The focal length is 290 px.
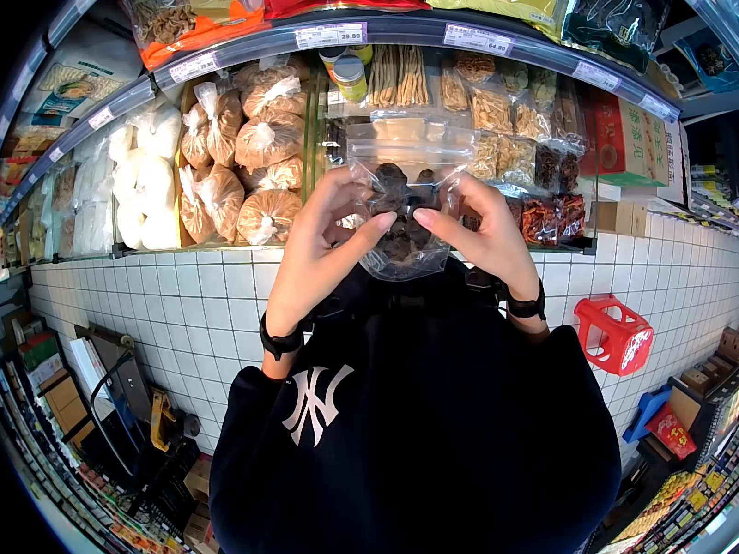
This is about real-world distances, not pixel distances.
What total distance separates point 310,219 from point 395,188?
0.07 metres

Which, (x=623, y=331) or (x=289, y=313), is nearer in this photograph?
(x=289, y=313)

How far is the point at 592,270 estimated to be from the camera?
1387mm

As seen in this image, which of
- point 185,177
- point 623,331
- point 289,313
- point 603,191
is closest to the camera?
point 289,313

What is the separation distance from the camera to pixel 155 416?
1469mm

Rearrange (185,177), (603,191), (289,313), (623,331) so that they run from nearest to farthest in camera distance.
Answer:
(289,313) < (185,177) < (603,191) < (623,331)

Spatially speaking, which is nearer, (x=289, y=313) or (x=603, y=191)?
(x=289, y=313)

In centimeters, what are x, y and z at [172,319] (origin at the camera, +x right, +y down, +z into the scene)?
(-137.9, 29.0, 160.6)

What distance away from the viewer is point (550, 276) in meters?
1.40

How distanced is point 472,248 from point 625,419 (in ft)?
10.79

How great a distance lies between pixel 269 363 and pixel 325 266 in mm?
196

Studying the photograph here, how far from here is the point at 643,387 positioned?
1.62m

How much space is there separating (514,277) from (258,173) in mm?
637

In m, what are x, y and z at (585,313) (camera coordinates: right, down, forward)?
(1.272, 0.229, 1.321)

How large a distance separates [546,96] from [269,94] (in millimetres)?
659

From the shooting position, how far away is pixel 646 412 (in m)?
1.51

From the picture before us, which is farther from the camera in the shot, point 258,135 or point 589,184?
point 589,184

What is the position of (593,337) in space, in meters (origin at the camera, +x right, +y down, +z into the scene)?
(1.572, 0.445, 1.522)

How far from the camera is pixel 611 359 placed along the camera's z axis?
1.11 metres

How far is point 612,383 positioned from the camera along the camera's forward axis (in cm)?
158.1

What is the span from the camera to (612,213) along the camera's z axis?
785 mm

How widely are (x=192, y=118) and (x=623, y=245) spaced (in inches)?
88.99

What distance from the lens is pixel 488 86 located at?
0.53m
